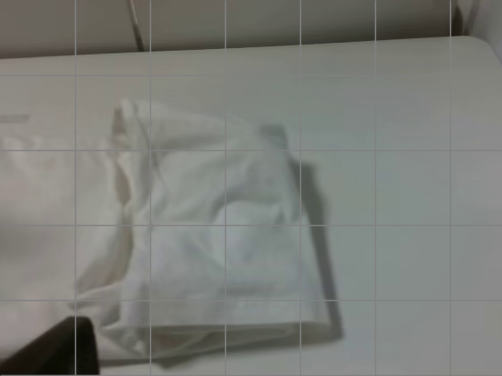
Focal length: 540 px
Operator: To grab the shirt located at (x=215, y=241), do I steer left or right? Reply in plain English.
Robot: That's left.
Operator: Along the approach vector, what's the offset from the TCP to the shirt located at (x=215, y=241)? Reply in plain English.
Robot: That'd be 29.5cm.
